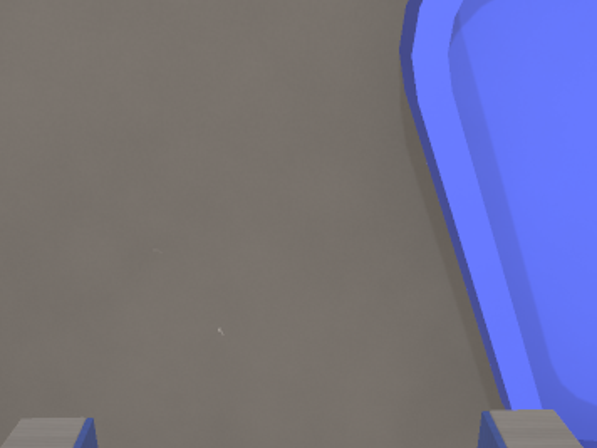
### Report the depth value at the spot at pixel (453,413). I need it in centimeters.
19.1cm.

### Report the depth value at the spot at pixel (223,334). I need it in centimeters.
18.2cm.

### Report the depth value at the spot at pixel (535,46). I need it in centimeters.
15.6cm.

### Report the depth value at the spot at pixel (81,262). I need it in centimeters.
17.4cm.

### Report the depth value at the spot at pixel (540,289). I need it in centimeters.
17.5cm.

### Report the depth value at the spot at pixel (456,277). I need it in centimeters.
17.7cm.

